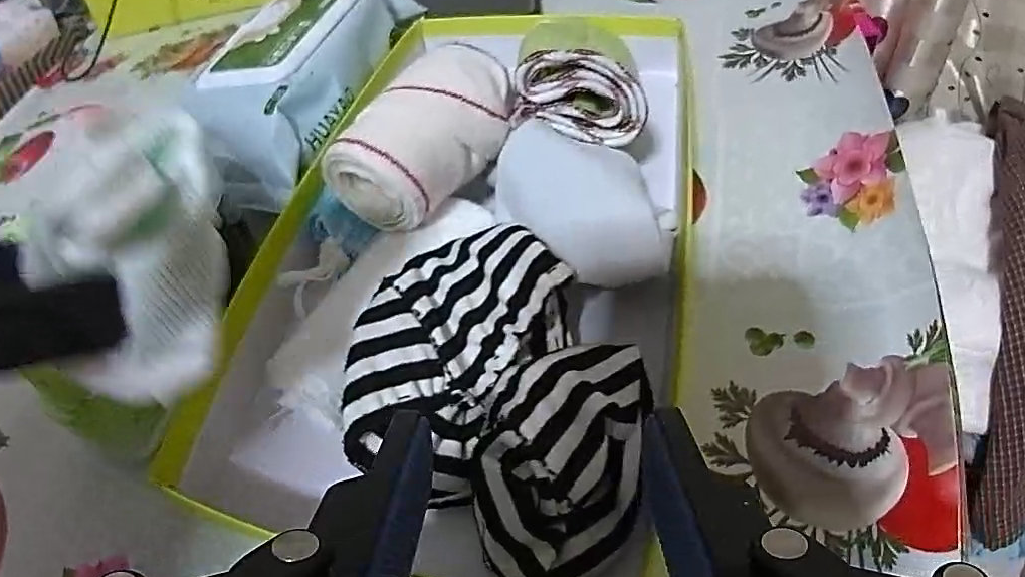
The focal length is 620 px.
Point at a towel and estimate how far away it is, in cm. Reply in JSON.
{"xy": [436, 125], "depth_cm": 21.0}
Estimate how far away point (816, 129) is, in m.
0.270
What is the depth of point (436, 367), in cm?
17.2
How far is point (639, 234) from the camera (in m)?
0.190
